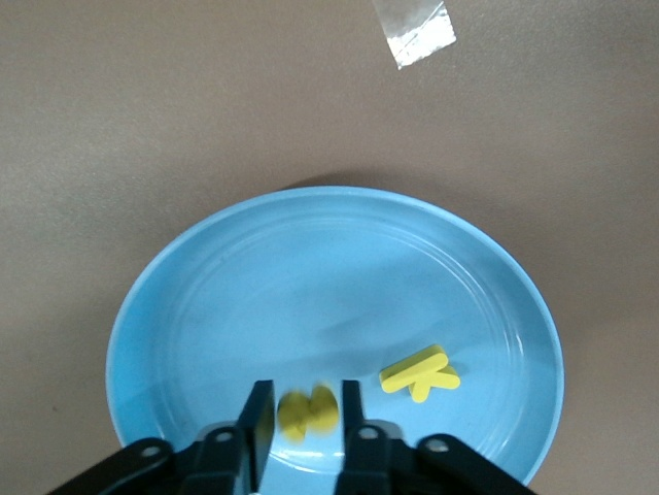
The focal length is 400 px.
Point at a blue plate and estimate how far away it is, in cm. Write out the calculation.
Position in the image: (301, 288)
Edges: (123, 304), (559, 346)
Size in pixels = √((559 − 123)² + (346 − 304)²) = 438 px
Real size ≈ 17.6 cm
Depth = focal length × real size / size in pixels = 400 × 17.6 / 438 = 16.1 cm
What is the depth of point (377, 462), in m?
0.101
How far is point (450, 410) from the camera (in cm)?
19.6
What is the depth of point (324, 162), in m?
0.165
